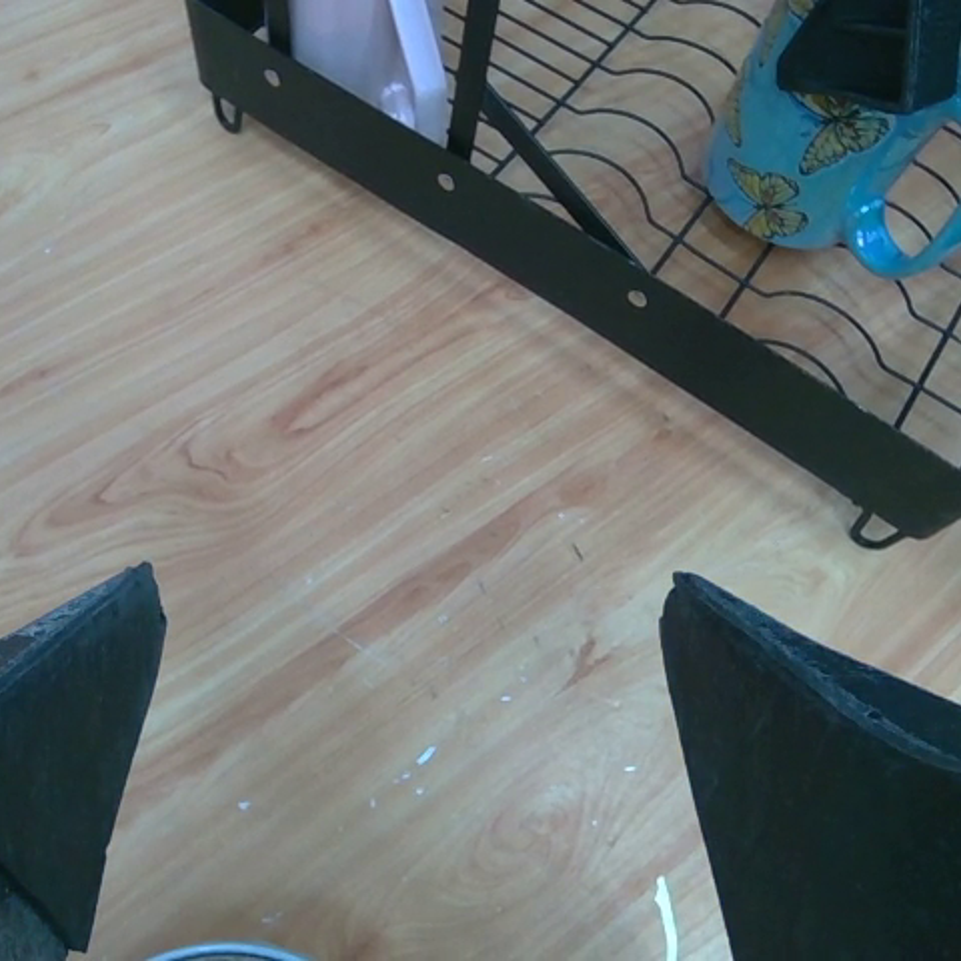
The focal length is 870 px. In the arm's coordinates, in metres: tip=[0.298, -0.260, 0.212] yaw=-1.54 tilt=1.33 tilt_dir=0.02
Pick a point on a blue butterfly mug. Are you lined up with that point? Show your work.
Blue butterfly mug: at (807, 159)
Going straight down, the gripper lands at: (386, 759)
Offset right in the picture ≈ 0.167 m
Offset up in the picture ≈ 0.231 m
Picture right, in the arm's axes = (cos(yaw), sin(yaw)) = (cos(-1.54), sin(-1.54)) = (0.031, -1.000)
Picture up, in the arm's axes = (-sin(yaw), cos(yaw)) = (1.000, 0.031)
Move = offset right · picture right + offset up · picture up = 0.167 · (0.031, -1.000) + 0.231 · (1.000, 0.031) = (0.236, -0.160) m
New position = tip + move = (0.298, -0.260) + (0.236, -0.160) = (0.534, -0.420) m
Distance to move = √(0.236² + (-0.160)²) = 0.285 m
Lined up (within 0.02 m)? 0.285 ≥ 0.02, so no
